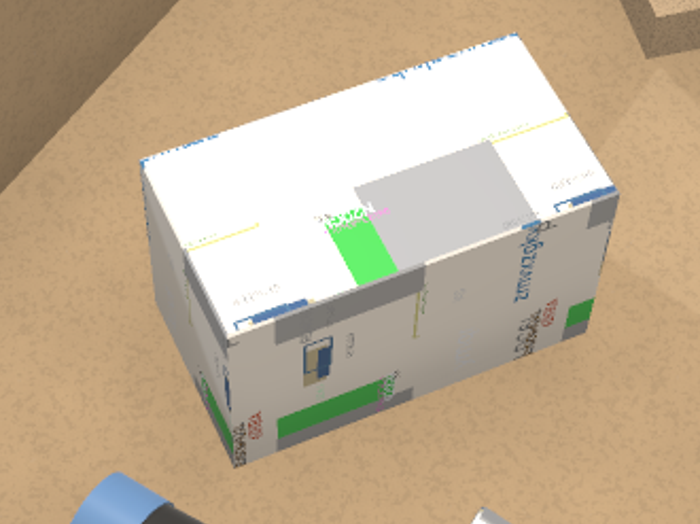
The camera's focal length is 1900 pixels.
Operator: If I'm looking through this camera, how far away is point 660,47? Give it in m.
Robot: 0.661
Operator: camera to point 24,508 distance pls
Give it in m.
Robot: 0.563
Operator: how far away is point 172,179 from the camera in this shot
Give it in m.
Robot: 0.537
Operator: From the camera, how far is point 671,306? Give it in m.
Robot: 0.608
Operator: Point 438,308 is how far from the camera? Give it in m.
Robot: 0.546
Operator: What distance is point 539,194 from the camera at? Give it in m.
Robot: 0.537
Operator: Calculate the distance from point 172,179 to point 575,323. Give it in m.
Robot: 0.140
